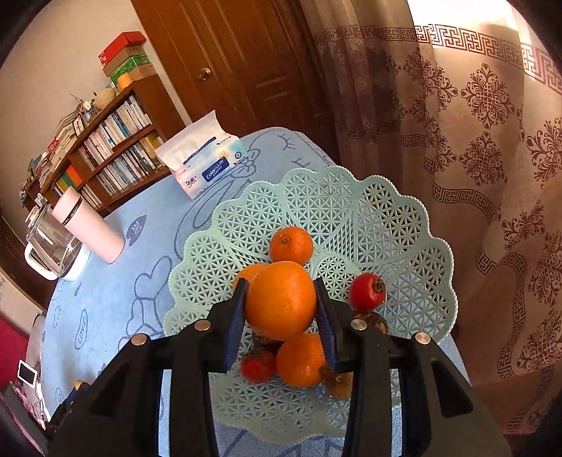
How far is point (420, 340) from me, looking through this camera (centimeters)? 6.0
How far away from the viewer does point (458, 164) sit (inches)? 14.2
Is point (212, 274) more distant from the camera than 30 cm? nope
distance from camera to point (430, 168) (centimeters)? 49.4
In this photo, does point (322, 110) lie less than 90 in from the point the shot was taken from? yep
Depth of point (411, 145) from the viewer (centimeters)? 63.5
